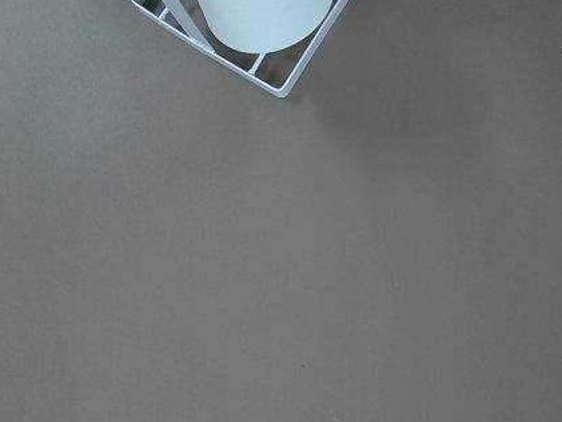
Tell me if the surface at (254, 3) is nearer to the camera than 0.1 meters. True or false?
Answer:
false
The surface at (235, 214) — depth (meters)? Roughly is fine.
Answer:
0.42 meters
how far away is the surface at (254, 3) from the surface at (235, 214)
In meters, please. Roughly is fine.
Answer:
0.15 meters
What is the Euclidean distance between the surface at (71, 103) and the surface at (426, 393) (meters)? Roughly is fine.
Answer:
0.32 meters
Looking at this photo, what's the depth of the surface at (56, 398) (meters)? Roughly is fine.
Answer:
0.43 meters
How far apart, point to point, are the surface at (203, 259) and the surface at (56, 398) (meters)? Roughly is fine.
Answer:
0.14 meters
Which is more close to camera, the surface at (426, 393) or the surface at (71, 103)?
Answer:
the surface at (426, 393)
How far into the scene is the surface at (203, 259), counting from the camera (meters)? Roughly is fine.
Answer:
0.42 meters
